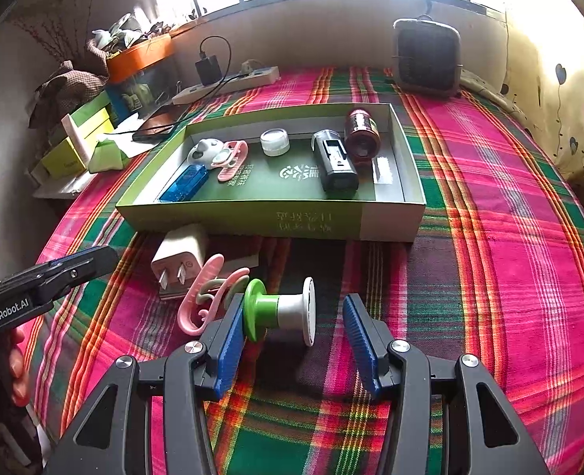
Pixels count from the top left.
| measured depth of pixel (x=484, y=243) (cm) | 13 |
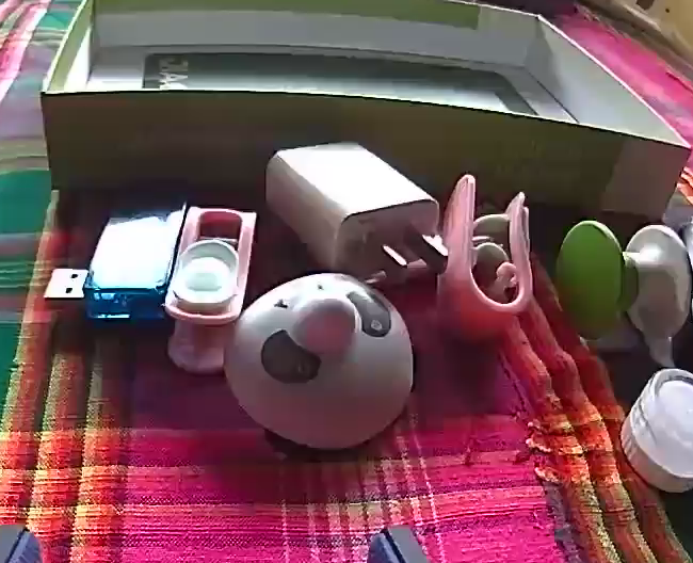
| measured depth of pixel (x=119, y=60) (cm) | 29 |
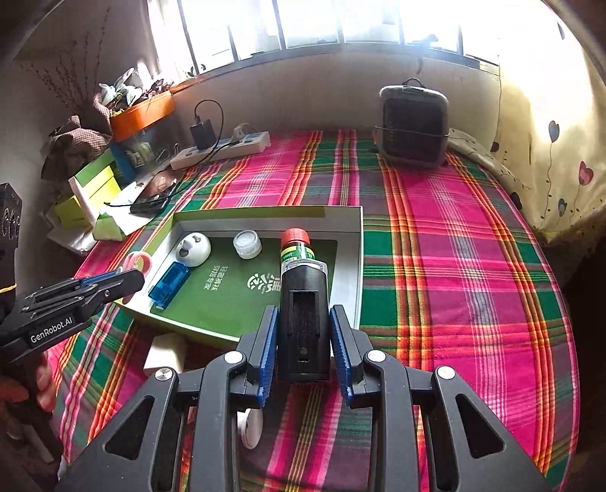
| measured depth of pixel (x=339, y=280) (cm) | 21 |
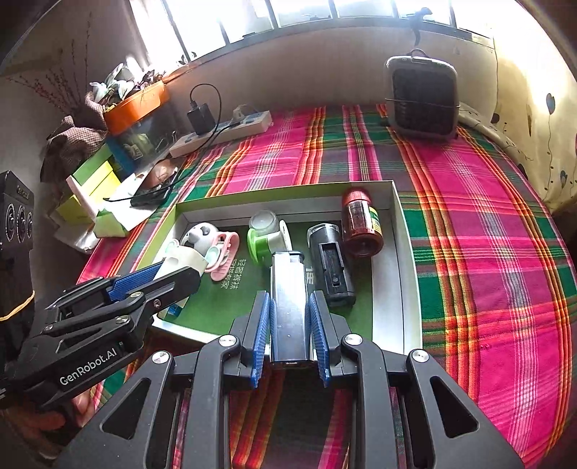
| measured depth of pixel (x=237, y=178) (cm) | 31 |
